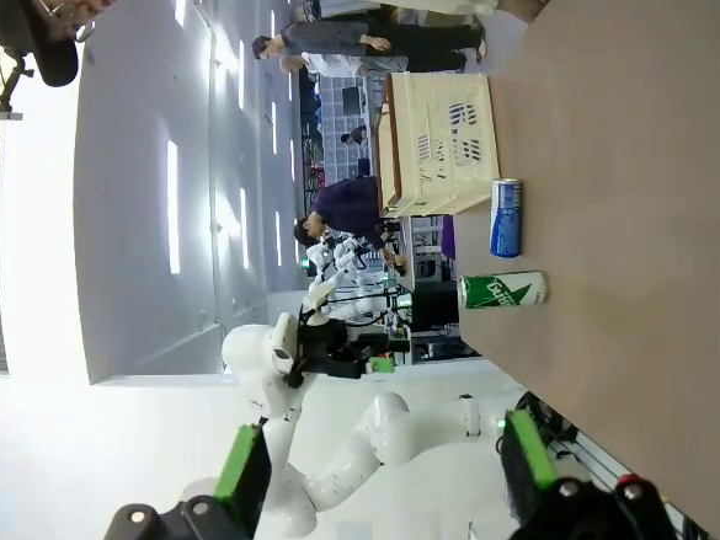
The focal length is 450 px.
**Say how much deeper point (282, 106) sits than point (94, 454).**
431 cm

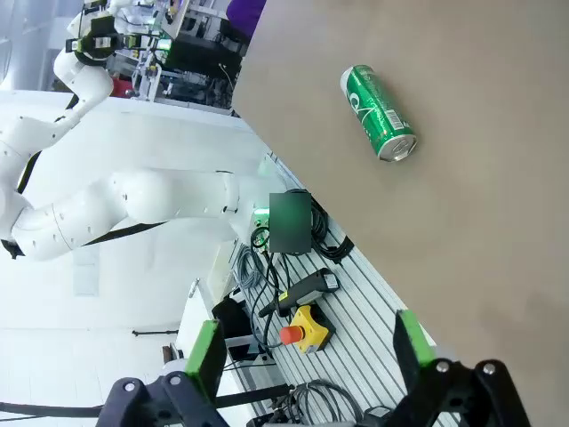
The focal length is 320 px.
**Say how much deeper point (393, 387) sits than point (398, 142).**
18 cm

